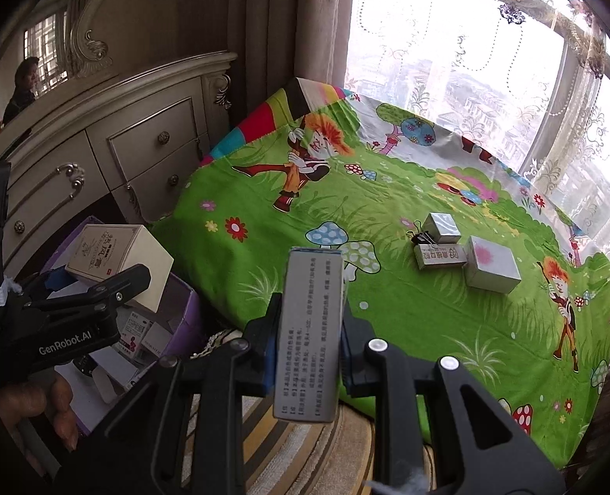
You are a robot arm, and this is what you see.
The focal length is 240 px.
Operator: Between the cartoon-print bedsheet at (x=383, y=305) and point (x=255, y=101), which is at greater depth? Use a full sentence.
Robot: Of the cartoon-print bedsheet at (x=383, y=305) and point (x=255, y=101), the more distant from the viewpoint is point (x=255, y=101).
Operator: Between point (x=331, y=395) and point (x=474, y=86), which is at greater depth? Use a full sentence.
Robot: Of point (x=331, y=395) and point (x=474, y=86), the more distant from the viewpoint is point (x=474, y=86).
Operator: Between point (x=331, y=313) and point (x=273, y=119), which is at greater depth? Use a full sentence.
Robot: Of point (x=331, y=313) and point (x=273, y=119), the more distant from the viewpoint is point (x=273, y=119).
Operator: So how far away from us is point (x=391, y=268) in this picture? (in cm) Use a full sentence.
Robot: The picture puts point (x=391, y=268) at a depth of 28.2cm.
